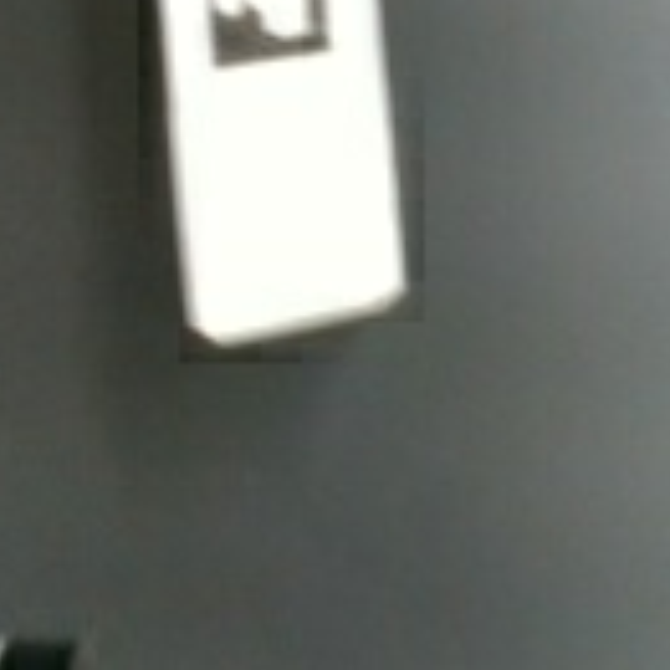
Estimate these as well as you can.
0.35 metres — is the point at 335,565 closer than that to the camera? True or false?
True
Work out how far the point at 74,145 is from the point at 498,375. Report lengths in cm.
Around 8.1 centimetres
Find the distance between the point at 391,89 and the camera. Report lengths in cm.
Around 15.2 centimetres
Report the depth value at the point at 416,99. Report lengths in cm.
Around 15.1 centimetres
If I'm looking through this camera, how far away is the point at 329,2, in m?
Around 0.121 metres
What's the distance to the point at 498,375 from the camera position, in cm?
Around 15.0 centimetres
